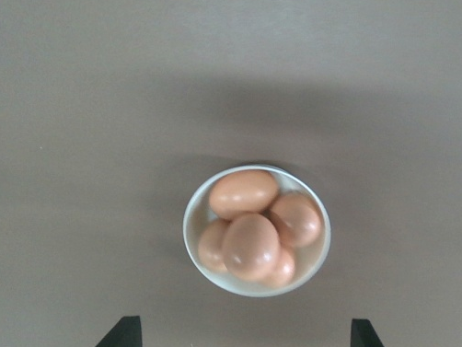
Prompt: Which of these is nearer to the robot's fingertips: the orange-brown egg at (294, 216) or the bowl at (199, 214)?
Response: the orange-brown egg

